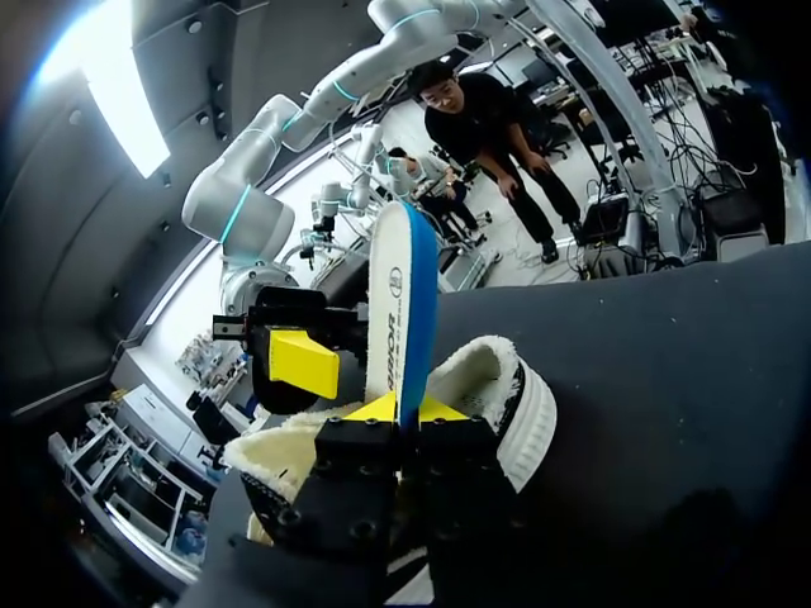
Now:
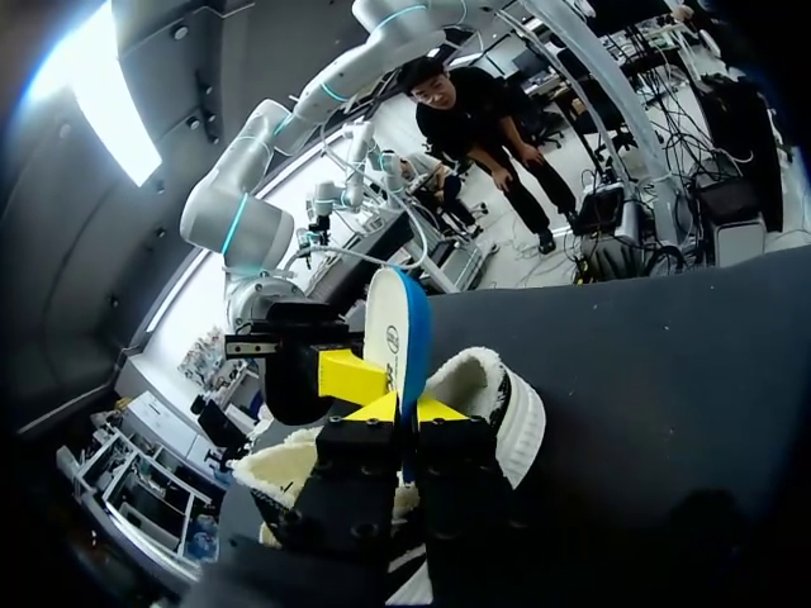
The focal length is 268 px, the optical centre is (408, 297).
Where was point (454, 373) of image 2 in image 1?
[464, 361]
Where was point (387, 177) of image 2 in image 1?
[393, 181]
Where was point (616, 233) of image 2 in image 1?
[619, 243]
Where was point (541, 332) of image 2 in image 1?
[548, 326]
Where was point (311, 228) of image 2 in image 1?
[315, 229]
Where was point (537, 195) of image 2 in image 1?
[542, 204]
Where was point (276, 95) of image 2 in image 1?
[288, 91]
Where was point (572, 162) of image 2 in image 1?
[577, 173]
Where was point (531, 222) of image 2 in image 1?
[535, 231]
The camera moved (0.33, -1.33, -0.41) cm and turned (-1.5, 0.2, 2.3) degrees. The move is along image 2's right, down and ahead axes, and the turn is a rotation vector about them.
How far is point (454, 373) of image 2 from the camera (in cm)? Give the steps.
Same point in image 1: (464, 361)
Lens distortion: small
Without the rotation = (464, 361) rotated by (1.5, -0.2, -2.3) degrees = (465, 351)
Parallax in y = 351 - 373 = -22 px
Pixels from centre = 351 - 297 = 54 px
Depth = (focal length × move down - pixels from centre × move ahead) / parallax = (268 × (-1.33) - 54 × (-0.41)) / (-22) = (-356.44 - (-22.14)) / (-22) = -334.3 / (-22) = 15.2 cm
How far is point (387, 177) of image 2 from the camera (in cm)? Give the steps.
Same point in image 1: (393, 181)
Lens distortion: too large to triangulate
Estimated depth ≈ 164.9 cm
